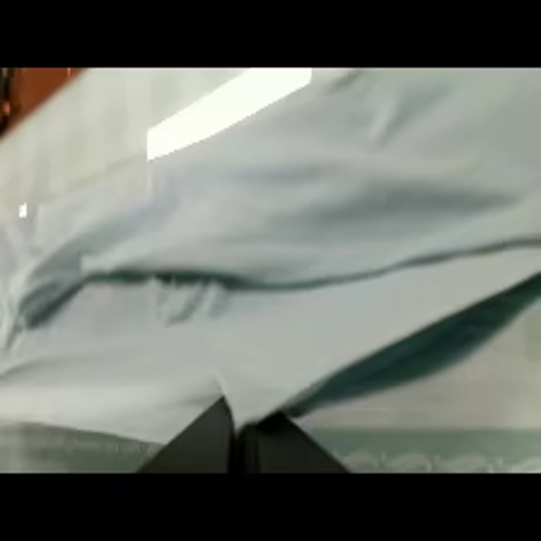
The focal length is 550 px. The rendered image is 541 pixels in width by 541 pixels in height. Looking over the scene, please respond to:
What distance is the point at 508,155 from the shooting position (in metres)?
0.299

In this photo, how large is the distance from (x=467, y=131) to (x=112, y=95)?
0.384 m

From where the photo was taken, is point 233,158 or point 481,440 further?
point 233,158

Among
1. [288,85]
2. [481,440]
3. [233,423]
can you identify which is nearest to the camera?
[233,423]

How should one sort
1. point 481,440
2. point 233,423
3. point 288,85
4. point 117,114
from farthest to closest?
point 117,114, point 288,85, point 481,440, point 233,423

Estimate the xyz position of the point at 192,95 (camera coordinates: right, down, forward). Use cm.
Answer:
(-3.7, -18.0, 48.4)

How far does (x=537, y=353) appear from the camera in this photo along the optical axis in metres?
0.283

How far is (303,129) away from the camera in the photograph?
38.7cm

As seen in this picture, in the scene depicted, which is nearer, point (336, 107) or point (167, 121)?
point (336, 107)

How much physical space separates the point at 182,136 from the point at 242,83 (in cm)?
7.3

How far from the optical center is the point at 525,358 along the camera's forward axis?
0.287 metres

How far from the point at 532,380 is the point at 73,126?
1.738 feet

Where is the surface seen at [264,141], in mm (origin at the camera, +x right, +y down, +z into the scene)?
(22, -118, 408)

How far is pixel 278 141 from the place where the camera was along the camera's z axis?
399 mm

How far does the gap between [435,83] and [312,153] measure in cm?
8.6

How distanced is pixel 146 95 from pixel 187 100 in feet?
0.215

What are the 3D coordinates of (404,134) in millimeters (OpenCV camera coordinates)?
(103, -101, 337)

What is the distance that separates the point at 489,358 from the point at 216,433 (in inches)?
7.94

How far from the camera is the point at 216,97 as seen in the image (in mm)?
460

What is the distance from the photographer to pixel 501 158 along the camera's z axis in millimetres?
302

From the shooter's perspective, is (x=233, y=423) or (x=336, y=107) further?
(x=336, y=107)

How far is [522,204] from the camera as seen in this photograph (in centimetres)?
29.2

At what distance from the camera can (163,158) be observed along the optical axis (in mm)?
487
